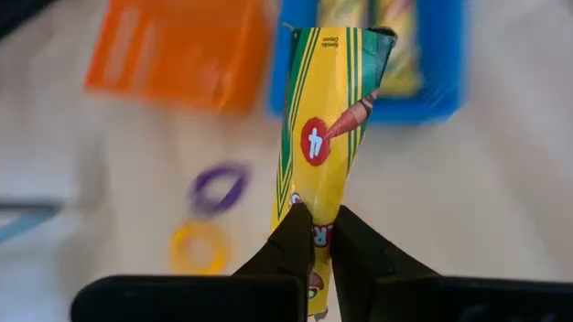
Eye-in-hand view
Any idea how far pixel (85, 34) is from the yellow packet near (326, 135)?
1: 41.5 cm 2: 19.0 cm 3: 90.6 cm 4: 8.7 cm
1
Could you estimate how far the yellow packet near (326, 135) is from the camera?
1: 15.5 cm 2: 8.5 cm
2
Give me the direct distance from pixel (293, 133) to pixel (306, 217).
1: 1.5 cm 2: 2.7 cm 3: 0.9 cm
2
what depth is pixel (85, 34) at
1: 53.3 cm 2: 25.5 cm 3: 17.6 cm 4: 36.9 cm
4
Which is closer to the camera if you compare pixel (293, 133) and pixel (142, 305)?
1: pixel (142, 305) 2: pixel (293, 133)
1
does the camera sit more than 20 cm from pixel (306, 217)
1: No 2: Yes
1
